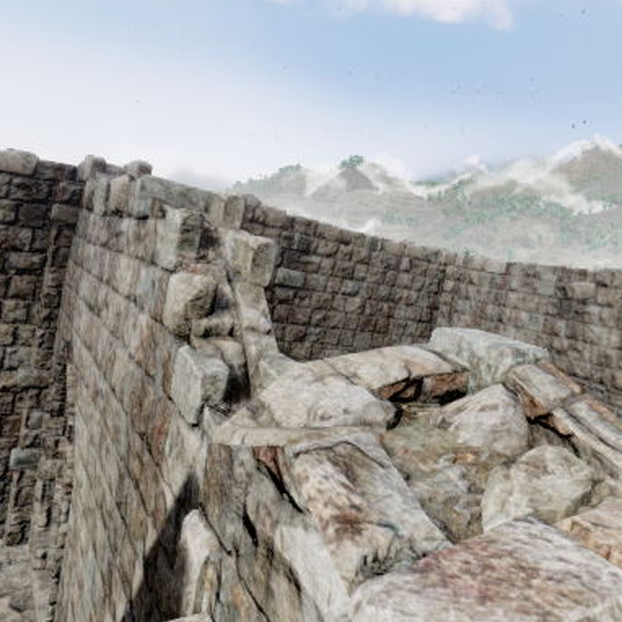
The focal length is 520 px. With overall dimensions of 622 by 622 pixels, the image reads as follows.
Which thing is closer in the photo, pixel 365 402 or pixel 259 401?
pixel 365 402

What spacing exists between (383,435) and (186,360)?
74.1 inches

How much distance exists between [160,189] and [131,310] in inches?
45.4

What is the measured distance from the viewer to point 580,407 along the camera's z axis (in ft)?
6.18

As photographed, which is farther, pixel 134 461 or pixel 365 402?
pixel 134 461

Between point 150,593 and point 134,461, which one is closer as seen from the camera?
point 150,593

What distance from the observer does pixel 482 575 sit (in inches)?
41.2

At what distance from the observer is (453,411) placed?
1.82m

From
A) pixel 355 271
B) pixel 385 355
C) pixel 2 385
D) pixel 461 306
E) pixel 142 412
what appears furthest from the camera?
pixel 461 306

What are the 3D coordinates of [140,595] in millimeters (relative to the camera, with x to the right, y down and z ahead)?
(-1185, 2015, 3882)

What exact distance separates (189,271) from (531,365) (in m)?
2.59

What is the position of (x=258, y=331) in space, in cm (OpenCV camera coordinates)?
(-36, 14, 378)

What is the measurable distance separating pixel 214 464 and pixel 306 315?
10.5m

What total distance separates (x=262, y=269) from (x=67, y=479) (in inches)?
191

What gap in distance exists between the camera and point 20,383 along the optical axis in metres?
9.41

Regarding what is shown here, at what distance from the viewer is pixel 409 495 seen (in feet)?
4.32

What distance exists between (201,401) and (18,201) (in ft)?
25.3

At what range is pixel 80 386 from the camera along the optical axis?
22.8 ft

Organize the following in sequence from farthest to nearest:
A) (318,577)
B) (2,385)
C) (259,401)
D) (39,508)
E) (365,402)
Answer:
(2,385) → (39,508) → (259,401) → (365,402) → (318,577)

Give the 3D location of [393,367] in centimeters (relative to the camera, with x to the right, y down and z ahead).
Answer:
(34, 22, 206)

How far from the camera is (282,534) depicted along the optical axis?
55.1 inches

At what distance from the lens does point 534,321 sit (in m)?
12.0

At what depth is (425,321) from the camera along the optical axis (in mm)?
14307
